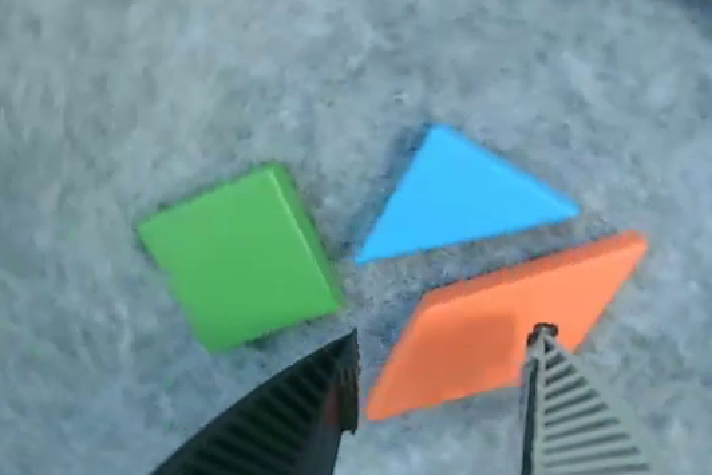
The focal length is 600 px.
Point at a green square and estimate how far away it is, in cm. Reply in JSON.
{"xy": [242, 254], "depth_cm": 13.5}
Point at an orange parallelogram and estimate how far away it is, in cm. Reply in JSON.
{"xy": [499, 325], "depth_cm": 13.6}
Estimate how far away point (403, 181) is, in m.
0.126
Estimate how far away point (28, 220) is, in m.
0.147
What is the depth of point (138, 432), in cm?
16.7
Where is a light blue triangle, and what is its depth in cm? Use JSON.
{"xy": [462, 196], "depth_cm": 12.5}
